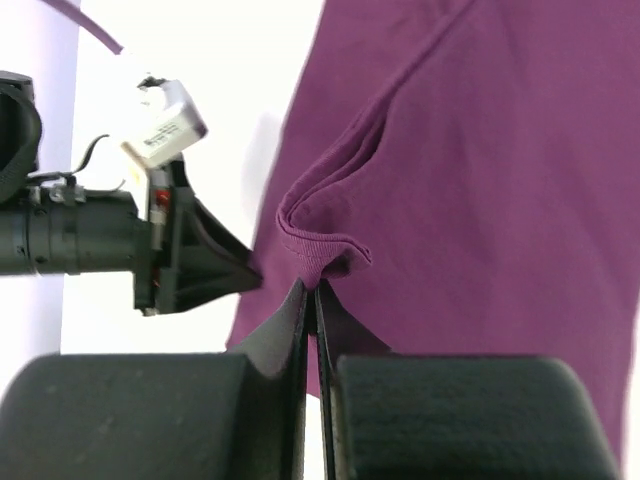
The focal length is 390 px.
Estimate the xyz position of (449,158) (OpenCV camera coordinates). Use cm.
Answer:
(10.1, -6.0, 29.1)

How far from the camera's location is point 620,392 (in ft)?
0.79

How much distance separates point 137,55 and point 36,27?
20.4 centimetres

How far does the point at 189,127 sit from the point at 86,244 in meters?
0.10

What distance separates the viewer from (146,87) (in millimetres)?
215

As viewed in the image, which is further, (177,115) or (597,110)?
(597,110)

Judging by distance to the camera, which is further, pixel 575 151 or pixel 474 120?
pixel 474 120

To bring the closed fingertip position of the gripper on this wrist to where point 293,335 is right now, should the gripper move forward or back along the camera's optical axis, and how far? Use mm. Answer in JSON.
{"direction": "back", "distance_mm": 55}

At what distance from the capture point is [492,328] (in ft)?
0.90

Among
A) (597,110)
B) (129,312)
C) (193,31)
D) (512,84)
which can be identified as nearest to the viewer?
(597,110)

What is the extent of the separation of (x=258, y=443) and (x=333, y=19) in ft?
1.20

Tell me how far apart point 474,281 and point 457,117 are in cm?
12.3

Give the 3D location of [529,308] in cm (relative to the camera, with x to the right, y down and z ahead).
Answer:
(14.7, 4.8, 26.4)

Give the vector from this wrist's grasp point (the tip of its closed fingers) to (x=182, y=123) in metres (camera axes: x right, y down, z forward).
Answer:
(-0.071, -0.083, 0.061)

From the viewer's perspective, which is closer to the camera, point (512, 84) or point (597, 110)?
point (597, 110)

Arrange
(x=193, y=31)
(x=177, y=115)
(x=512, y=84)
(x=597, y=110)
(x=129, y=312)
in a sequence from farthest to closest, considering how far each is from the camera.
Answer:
(x=129, y=312), (x=193, y=31), (x=512, y=84), (x=597, y=110), (x=177, y=115)

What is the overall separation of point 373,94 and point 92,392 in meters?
0.33

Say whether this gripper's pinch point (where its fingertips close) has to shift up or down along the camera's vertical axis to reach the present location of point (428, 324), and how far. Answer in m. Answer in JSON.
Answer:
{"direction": "down", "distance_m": 0.044}

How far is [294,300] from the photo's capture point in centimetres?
12.3

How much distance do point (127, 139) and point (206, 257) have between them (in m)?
0.10

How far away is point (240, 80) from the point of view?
0.40m

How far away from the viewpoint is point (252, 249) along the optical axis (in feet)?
1.14

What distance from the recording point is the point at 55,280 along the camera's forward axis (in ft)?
2.06

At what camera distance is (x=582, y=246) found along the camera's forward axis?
0.827 feet

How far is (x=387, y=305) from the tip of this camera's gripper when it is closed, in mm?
157

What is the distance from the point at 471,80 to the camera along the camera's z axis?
284 mm

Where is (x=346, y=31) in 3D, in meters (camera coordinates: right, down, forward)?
(0.027, -0.182, 0.338)
